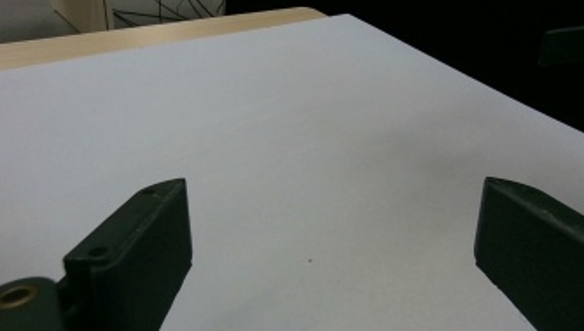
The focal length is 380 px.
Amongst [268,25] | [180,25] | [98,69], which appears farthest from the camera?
[268,25]

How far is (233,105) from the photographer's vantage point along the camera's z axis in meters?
0.401

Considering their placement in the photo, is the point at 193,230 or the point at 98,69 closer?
the point at 193,230

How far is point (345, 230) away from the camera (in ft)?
0.975

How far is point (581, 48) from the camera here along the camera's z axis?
0.881 ft

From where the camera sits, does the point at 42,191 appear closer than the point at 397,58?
Yes

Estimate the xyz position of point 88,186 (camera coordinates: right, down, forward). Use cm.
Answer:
(-15.0, 1.6, 28.4)

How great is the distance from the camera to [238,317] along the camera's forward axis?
0.749 ft

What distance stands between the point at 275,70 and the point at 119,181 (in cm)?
25.3

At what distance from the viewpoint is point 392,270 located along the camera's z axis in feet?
0.901

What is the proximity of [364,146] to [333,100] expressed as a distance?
8.7 centimetres

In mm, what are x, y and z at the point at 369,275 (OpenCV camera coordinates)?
(56, 79, 268)

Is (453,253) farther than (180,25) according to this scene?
No

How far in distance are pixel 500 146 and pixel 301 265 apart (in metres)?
0.312

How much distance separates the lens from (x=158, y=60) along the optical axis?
0.445m

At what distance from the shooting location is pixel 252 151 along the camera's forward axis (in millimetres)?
351

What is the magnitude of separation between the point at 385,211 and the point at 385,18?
0.814 m

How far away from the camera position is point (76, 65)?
1.326ft

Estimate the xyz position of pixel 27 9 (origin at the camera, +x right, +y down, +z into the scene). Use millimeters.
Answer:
(-1326, -780, 1947)

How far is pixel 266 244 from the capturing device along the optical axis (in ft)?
0.896

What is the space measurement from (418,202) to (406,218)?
0.027 meters

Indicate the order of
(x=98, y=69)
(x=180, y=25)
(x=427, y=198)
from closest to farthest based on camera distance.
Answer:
(x=427, y=198) < (x=98, y=69) < (x=180, y=25)

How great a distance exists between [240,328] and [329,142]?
0.688 feet
